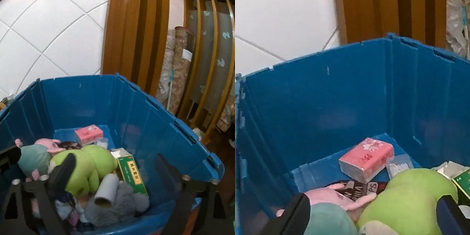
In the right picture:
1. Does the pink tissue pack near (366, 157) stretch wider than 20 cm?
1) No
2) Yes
1
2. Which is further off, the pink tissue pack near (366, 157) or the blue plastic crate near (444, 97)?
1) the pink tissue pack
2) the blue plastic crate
1
